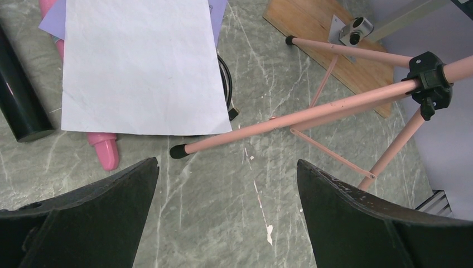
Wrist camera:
Input: Direction in the image for moving the pink tripod music stand at [429, 72] to the pink microphone? Answer up or down.
Output: Down.
Input: Camera stays still; the pink microphone moves. Right or left to be horizontally centred?
Output: Right.
Input: OK, so which way does the pink tripod music stand at [429, 72] need to be slid to line up with the gripper, left or right in this view?
Output: Left.
Input: Horizontal position check: is the white page right or left of the pink tripod music stand at [429, 72] in the image?
Output: Left.
